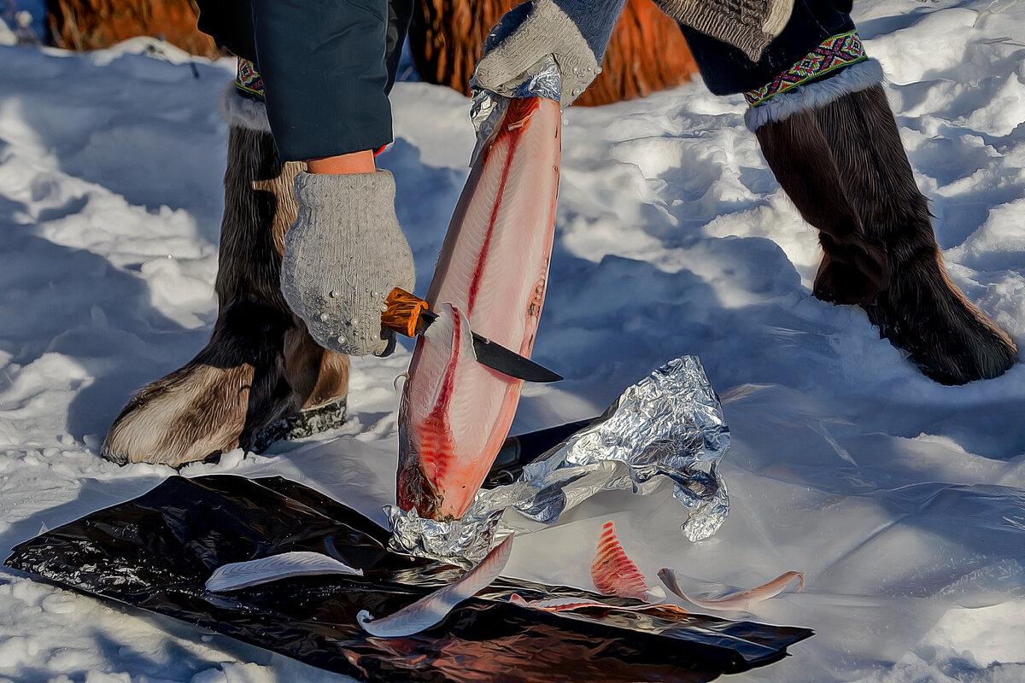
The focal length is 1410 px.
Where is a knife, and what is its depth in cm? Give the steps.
Position in the image: (483, 348)
Edges: (385, 303), (555, 381)
Span in pixels = sqrt((555 - 385)^2 + (381 - 303)^2) = 187 px
True span: about 16.8 cm
Distance from the camera = focal length * true span / span in pixels = 1410 * 16.8 / 187 = 126.7 cm
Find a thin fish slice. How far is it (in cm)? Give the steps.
Position in the image: (591, 604)
Edges: (509, 601), (688, 611)
Span in pixels = sqrt((688 - 509)^2 + (611 - 601)^2) = 179 px
True span: about 15.0 cm
Distance from the camera = focal length * true span / span in pixels = 1410 * 15.0 / 179 = 118.2 cm
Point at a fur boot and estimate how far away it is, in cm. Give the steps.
Position in the image: (246, 331)
Edges: (215, 453), (261, 107)
Span in pixels = sqrt((261 - 215)^2 + (453 - 107)^2) = 349 px
True span: about 39.5 cm
Distance from the camera = focal length * true span / span in pixels = 1410 * 39.5 / 349 = 159.6 cm
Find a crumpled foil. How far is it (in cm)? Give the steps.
Position in the image: (600, 463)
Edges: (396, 549), (723, 420)
Span in pixels = sqrt((723 - 396)^2 + (549 - 420)^2) = 352 px
True span: about 33.3 cm
Distance from the camera = focal length * true span / span in pixels = 1410 * 33.3 / 352 = 133.4 cm
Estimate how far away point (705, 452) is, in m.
1.339
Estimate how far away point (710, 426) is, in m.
1.358
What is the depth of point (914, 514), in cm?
130.7
